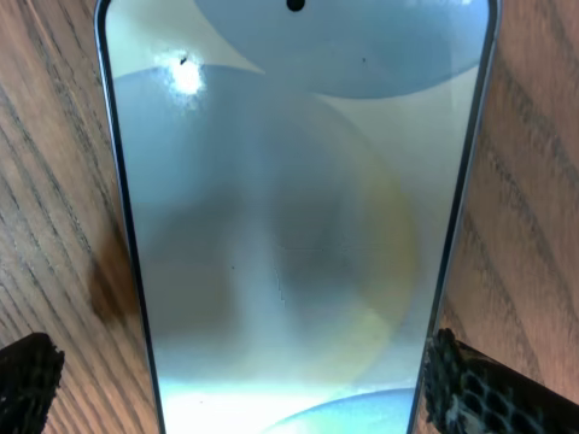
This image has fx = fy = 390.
[request] the move, not forward, that aims the claw at the phone?
1. right 1cm and up 3cm
2. right 1cm and down 3cm
[reply] 1
